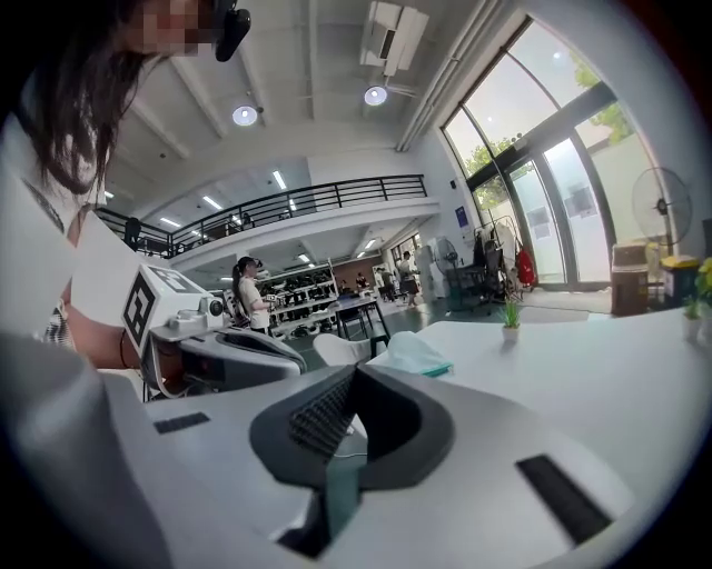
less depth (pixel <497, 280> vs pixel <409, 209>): Pixel <497, 280>
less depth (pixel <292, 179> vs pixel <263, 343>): Pixel <263, 343>
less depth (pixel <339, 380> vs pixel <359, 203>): Pixel <339, 380>
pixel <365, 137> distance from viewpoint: 390 centimetres
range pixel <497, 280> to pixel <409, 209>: 278 centimetres
